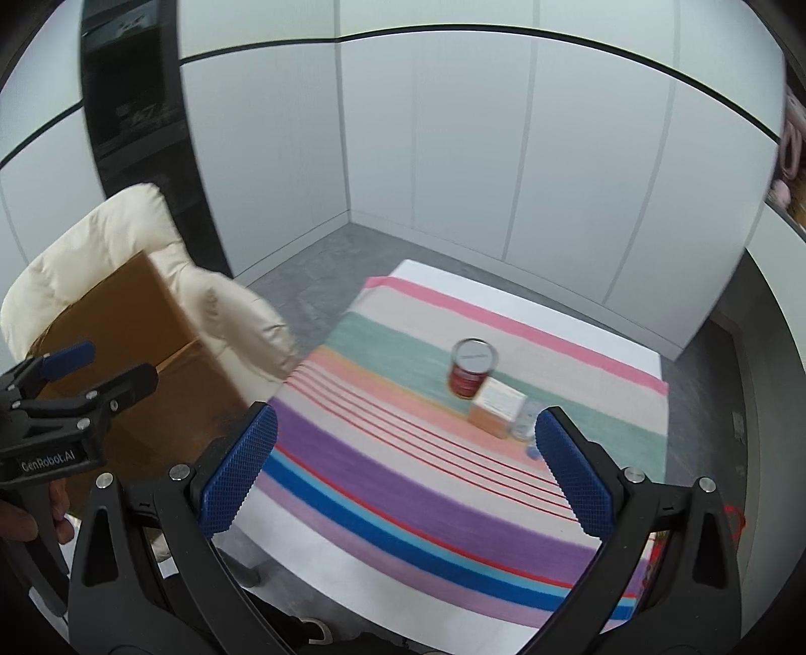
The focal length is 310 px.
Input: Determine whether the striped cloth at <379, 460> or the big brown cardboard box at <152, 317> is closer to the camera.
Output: The striped cloth.
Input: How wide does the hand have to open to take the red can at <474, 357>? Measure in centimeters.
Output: 5.0 centimeters.
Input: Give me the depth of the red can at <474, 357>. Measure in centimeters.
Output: 37.3 centimeters.
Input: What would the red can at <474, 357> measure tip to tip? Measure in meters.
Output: 0.076 meters.
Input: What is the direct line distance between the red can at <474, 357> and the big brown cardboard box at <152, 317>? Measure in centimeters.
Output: 53.0 centimeters.
